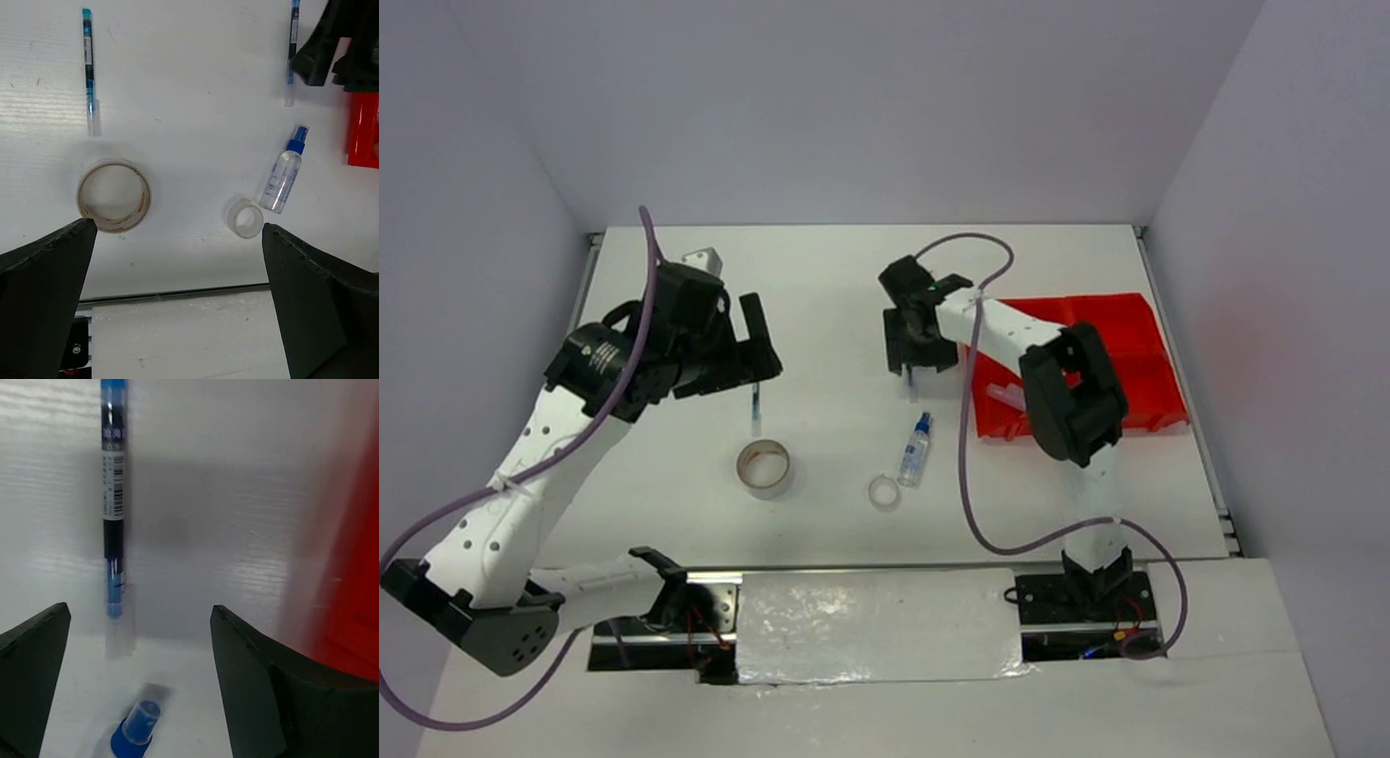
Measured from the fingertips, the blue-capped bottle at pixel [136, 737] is ten centimetres away.
